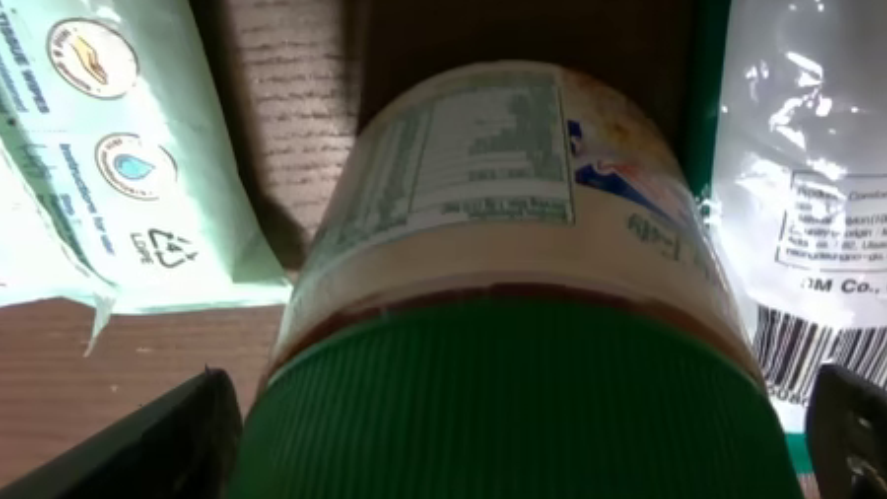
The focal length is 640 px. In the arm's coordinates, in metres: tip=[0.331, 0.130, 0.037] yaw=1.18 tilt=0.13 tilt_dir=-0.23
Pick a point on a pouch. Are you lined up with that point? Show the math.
Pouch: at (836, 340)
Going straight down, the gripper lands at: (511, 288)
Gap right in the image ≈ 0.069 m
Gap up in the image ≈ -0.018 m
Image right, in the arm's axes = (cos(yaw), sin(yaw)) = (cos(1.18), sin(1.18)) = (0.381, 0.925)
Image up, in the arm's axes = (-sin(yaw), cos(yaw)) = (-0.925, 0.381)
Move = gap right * image right + gap up * image up = 0.069 * (0.381, 0.925) + (-0.018) * (-0.925, 0.381) = (0.043, 0.057) m
New position = tip + move = (0.331, 0.130) + (0.043, 0.057) = (0.374, 0.187) m
Distance to move = sqrt(0.043^2 + 0.057^2) = 0.071 m
Lined up (within 0.02 m)? 0.071 >= 0.02, so no
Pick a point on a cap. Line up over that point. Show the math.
Cap: at (503, 428)
Going straight down, the gripper lands at: (511, 288)
Gap right in the image ≈ -0.001 m
Gap up in the image ≈ 0.035 m, after correcting for the viewing angle (in raw pixels, the point is below the landing spot)
Image right, in the arm's axes = (cos(yaw), sin(yaw)) = (cos(1.18), sin(1.18)) = (0.381, 0.925)
Image up, in the arm's axes = (-sin(yaw), cos(yaw)) = (-0.925, 0.381)
Move = gap right * image right + gap up * image up = -0.001 * (0.381, 0.925) + 0.035 * (-0.925, 0.381) = (-0.033, 0.012) m
New position = tip + move = (0.331, 0.130) + (-0.033, 0.012) = (0.298, 0.142) m
Distance to move = sqrt((-0.033)^2 + 0.012^2) = 0.035 m
Lined up before the move (within 0.02 m)? 0.035 >= 0.02, so no
